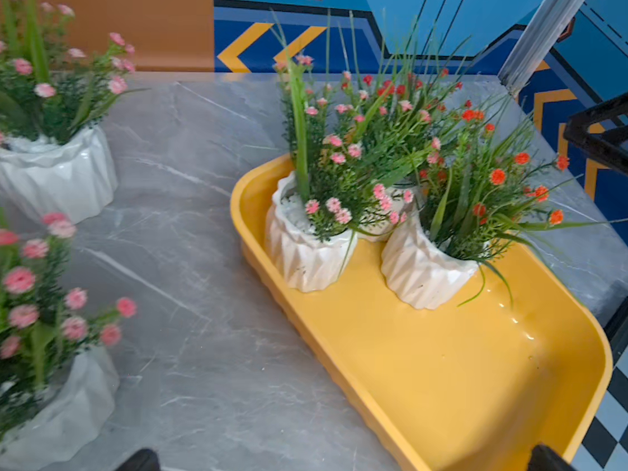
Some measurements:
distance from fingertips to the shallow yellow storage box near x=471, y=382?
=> About 32.9 cm from the shallow yellow storage box near x=471, y=382.
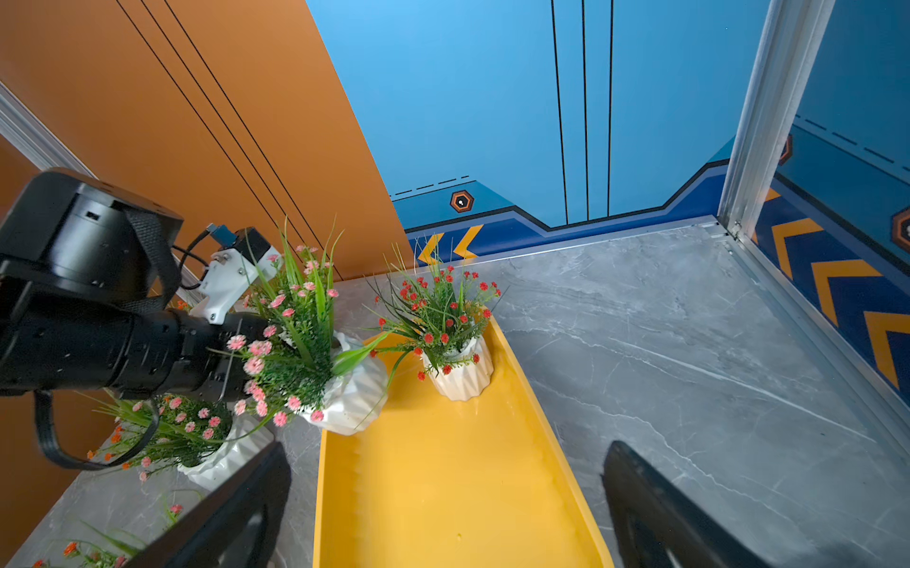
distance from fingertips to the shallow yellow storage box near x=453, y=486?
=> About 33.0 cm from the shallow yellow storage box near x=453, y=486.
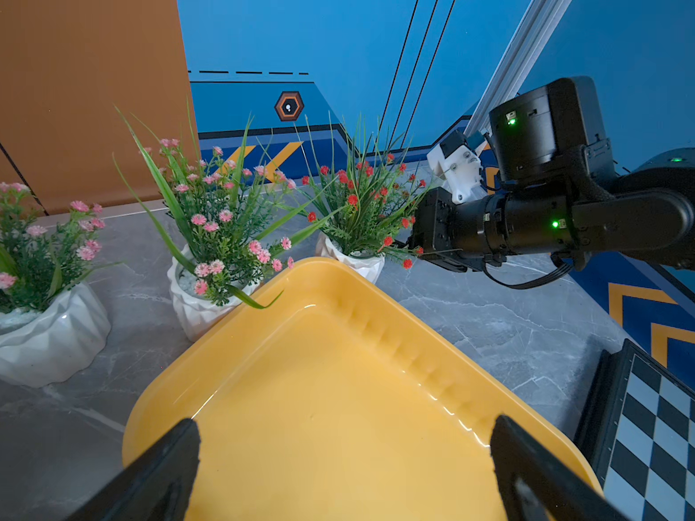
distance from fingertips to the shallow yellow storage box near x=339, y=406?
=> About 24.4 cm from the shallow yellow storage box near x=339, y=406.
